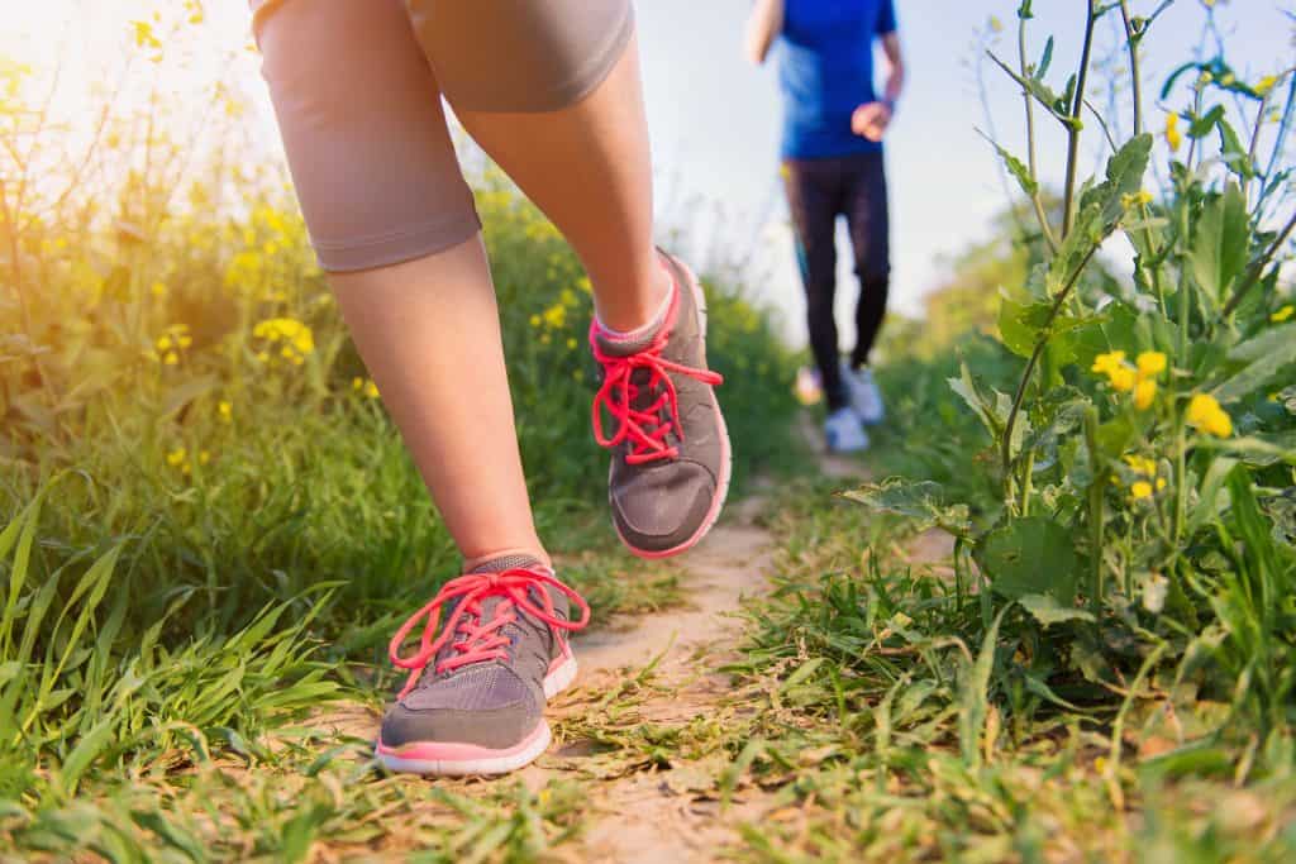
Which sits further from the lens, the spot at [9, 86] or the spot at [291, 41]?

spot at [9, 86]

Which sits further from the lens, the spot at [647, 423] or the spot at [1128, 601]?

spot at [647, 423]

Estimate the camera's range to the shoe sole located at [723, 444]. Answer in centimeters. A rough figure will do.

108

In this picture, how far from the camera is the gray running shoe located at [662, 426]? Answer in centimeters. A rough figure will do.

104

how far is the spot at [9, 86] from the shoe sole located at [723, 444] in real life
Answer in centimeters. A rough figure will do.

65

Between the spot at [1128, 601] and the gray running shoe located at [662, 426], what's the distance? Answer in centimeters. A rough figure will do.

38

